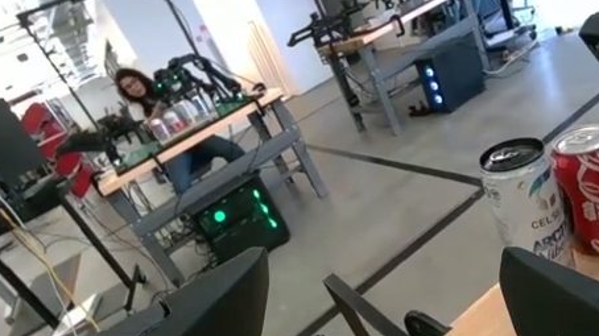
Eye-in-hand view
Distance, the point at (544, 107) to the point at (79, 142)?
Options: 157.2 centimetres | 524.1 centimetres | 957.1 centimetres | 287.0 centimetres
287.0 centimetres
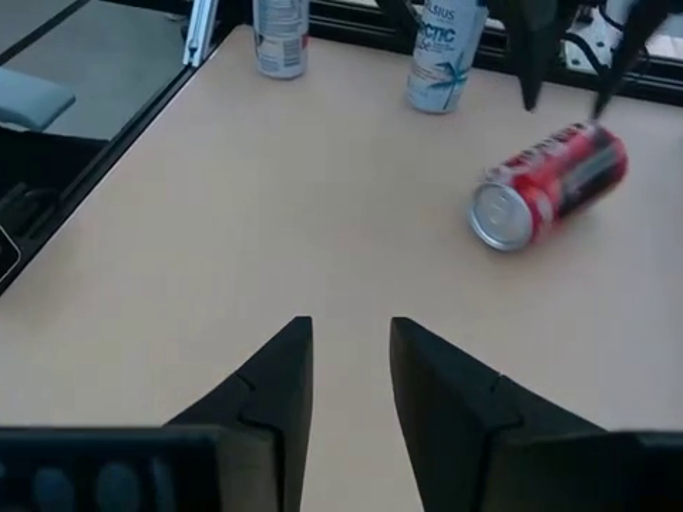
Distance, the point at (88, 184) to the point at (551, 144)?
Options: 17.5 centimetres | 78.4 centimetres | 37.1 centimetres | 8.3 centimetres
37.1 centimetres
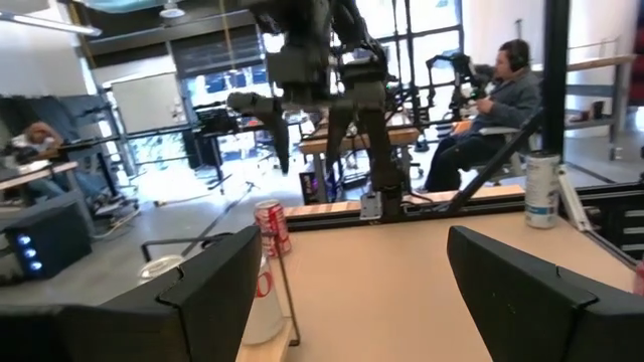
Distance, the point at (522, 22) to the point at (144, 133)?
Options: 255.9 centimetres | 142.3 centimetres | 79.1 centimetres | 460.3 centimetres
460.3 centimetres
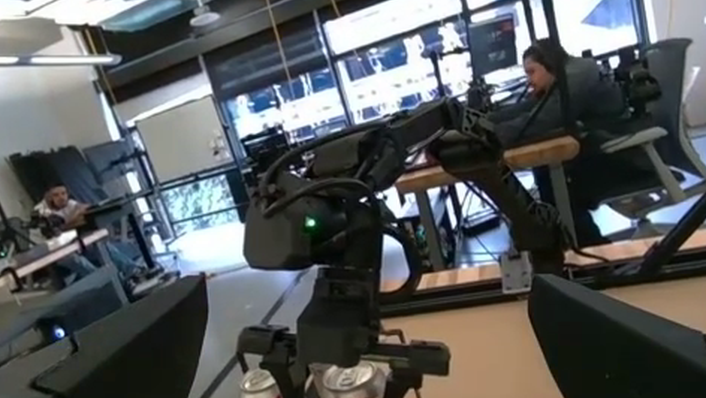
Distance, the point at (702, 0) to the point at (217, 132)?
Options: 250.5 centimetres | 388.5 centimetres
388.5 centimetres
